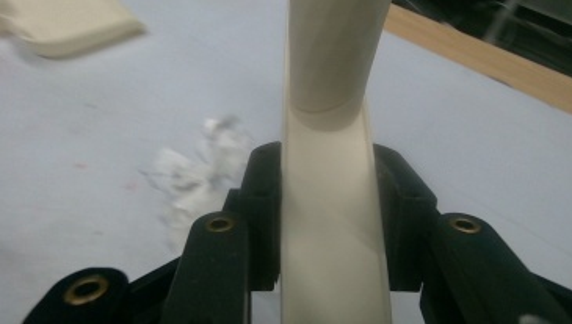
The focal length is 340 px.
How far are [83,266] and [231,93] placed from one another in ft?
0.56

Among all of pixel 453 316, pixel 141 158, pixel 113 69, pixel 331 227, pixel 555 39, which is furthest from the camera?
pixel 555 39

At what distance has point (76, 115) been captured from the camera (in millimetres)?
278

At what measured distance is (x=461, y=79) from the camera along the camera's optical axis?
327 millimetres

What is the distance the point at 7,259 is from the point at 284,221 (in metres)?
0.21

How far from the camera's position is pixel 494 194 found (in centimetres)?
24.6

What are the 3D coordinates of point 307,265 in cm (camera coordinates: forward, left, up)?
(7.9, -0.5, -2.4)

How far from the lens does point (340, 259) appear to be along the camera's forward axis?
0.261ft

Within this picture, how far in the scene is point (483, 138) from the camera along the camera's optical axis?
280mm

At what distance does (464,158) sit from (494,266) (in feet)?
0.77

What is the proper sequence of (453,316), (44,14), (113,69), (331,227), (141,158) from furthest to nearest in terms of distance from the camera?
(44,14) > (113,69) > (141,158) > (331,227) > (453,316)

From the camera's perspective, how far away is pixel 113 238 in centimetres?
21.5

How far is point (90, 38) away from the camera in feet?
1.05

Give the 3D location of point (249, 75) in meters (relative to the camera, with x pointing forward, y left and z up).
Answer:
(0.317, 0.033, 0.080)

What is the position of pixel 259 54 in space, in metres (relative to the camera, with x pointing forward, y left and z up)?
(0.337, 0.026, 0.107)

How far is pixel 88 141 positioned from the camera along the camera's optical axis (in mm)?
262

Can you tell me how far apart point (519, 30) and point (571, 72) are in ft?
0.96

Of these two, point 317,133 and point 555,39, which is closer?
point 317,133

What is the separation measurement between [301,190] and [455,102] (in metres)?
0.27

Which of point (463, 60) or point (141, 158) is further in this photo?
point (463, 60)

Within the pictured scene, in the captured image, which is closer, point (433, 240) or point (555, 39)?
point (433, 240)

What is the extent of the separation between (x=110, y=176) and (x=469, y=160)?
0.887ft

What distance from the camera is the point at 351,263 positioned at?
7.9 centimetres
